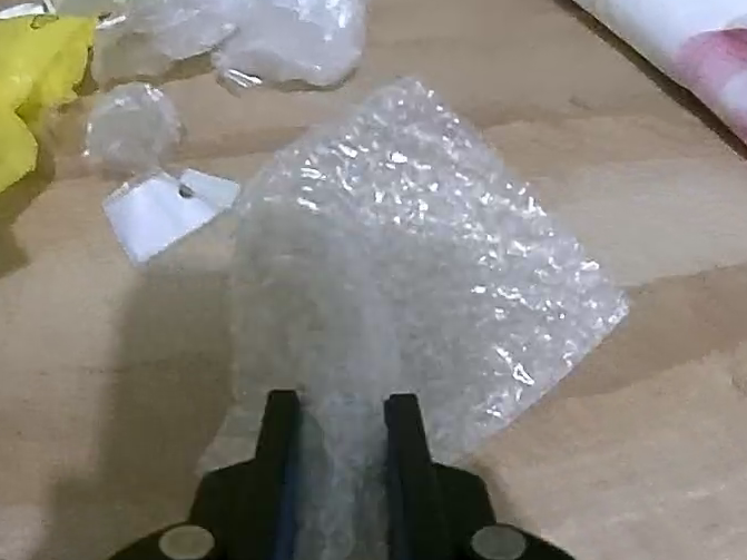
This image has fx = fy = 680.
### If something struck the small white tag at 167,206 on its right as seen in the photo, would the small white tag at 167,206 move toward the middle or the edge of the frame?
the edge

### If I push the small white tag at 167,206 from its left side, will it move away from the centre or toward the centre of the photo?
toward the centre

